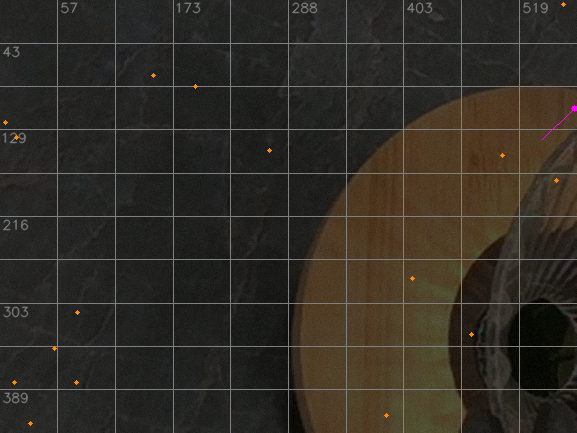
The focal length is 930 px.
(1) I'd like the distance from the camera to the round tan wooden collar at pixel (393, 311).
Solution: 19.6 cm
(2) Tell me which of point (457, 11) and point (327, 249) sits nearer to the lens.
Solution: point (327, 249)
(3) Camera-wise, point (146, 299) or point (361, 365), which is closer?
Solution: point (361, 365)
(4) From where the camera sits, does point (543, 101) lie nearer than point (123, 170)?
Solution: yes
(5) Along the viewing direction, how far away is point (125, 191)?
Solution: 28.9 cm
